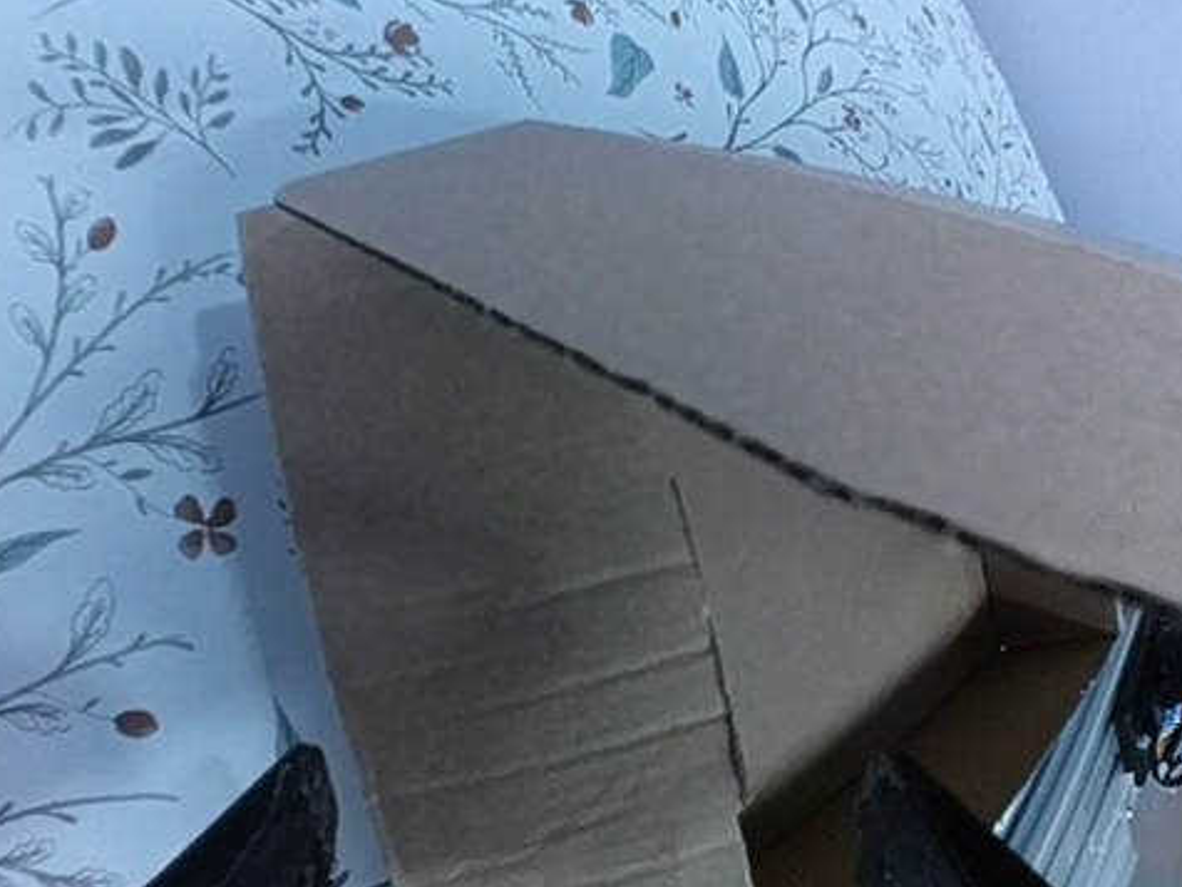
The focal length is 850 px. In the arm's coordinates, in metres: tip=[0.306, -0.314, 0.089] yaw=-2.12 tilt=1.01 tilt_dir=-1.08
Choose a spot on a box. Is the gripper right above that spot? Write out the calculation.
Box: pixel (599, 607)
Where the gripper would land: (445, 768)
Offset right in the picture ≈ 0.019 m
Offset up in the picture ≈ 0.026 m
Picture right, in the arm's axes = (cos(yaw), sin(yaw)) = (cos(-2.12), sin(-2.12)) = (-0.522, -0.853)
Picture up, in the arm's axes = (-sin(yaw), cos(yaw)) = (0.853, -0.522)
Move = offset right × picture right + offset up × picture up = 0.019 × (-0.522, -0.853) + 0.026 × (0.853, -0.522) = (0.012, -0.030) m
Goal = tip + move = (0.306, -0.314) + (0.012, -0.030) = (0.318, -0.344) m
Distance to move = √(0.012² + (-0.030)²) = 0.032 m
Lined up (within 0.02 m)? 0.032 ≥ 0.02, so no
